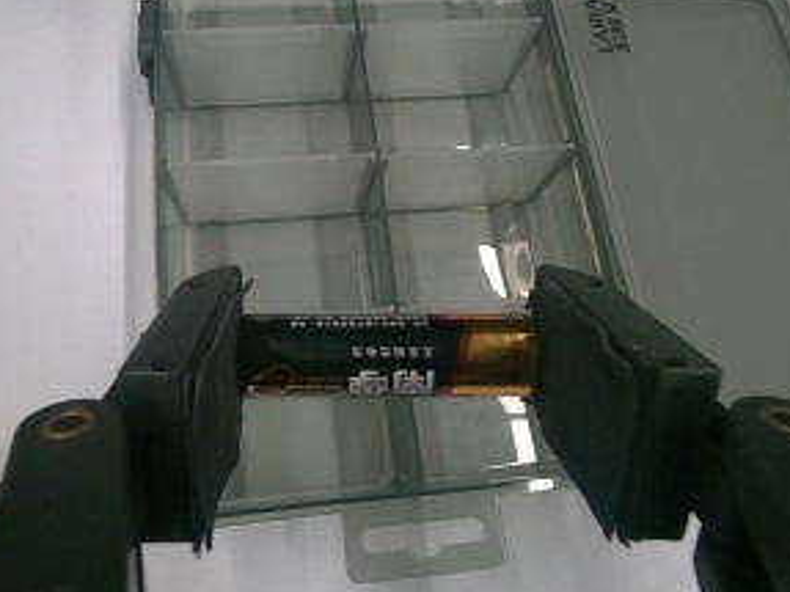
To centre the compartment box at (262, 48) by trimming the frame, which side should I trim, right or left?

right

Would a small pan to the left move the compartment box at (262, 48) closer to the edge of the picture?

no

